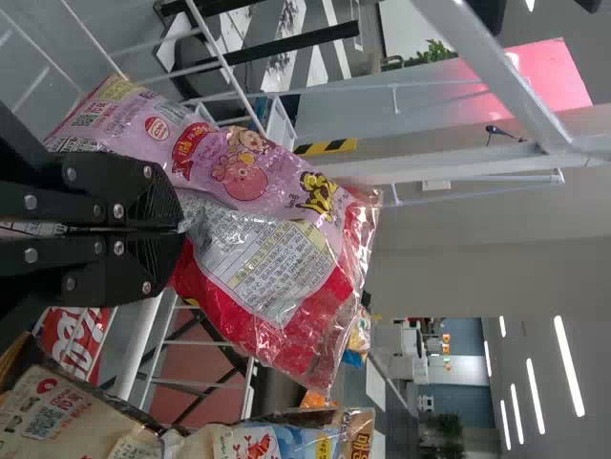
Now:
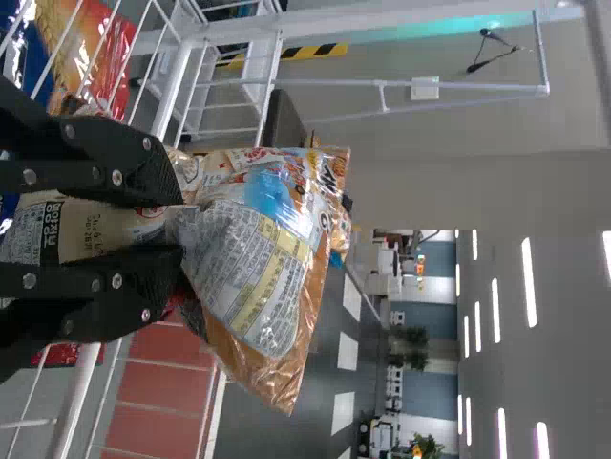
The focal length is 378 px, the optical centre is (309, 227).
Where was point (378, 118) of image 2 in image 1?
[393, 210]
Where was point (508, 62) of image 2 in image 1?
hidden
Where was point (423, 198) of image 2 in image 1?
[444, 287]
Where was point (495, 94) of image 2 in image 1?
[507, 184]
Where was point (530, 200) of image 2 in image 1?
[558, 286]
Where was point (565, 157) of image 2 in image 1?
[590, 244]
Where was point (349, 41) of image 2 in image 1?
[358, 138]
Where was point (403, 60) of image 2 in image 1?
[411, 153]
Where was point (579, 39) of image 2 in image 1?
[583, 128]
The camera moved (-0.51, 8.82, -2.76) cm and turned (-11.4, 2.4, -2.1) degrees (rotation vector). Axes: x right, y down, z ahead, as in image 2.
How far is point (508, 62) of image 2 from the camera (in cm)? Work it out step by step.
Same point in image 1: hidden, so can't triangulate
Depth ≈ 153.9 cm
